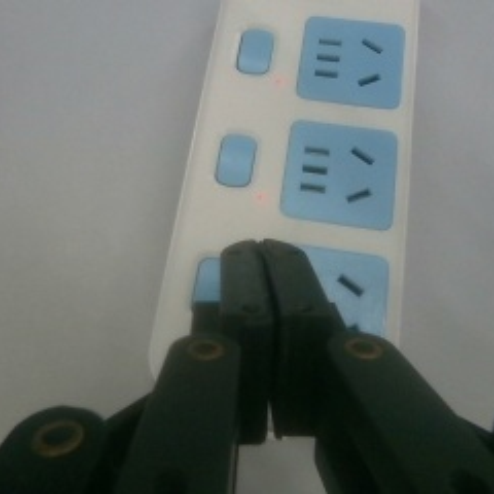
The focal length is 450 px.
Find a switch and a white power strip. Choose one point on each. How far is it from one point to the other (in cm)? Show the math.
Switch: at (258, 40), depth ≈ 15.8 cm
White power strip: at (301, 161), depth ≈ 14.4 cm
Offset in the image plane ≈ 4.8 cm
Depth offset = 15.8 − 14.4 = 1.4 cm
Distance = √(offset in the image plane² + depth offset²) = √(4.8² + 1.4²) = 5.0 cm
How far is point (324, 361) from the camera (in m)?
0.07
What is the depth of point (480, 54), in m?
0.19
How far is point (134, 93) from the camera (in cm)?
18.7
